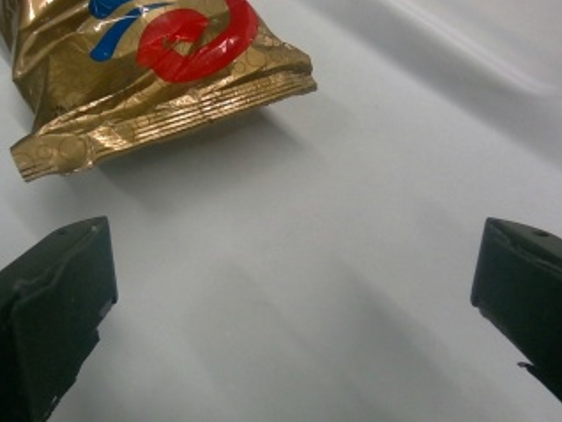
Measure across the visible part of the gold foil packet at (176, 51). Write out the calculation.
Actual span ≈ 8.5 cm
Edge pixels: (20, 86), (269, 31)
Apparent span = sqrt((269 - 20)^2 + (86 - 31)^2) = 255 px
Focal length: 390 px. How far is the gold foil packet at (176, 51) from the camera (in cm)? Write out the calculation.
Depth = focal length * actual span / apparent span = 390 * 8.5 / 255 = 13.0 cm
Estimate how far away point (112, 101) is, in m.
0.11
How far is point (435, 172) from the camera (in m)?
0.15
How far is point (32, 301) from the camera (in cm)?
5.9
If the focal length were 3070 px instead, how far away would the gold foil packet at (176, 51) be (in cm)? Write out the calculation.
Depth = focal length * actual span / apparent span = 3070 * 8.5 / 255 = 102.3 cm
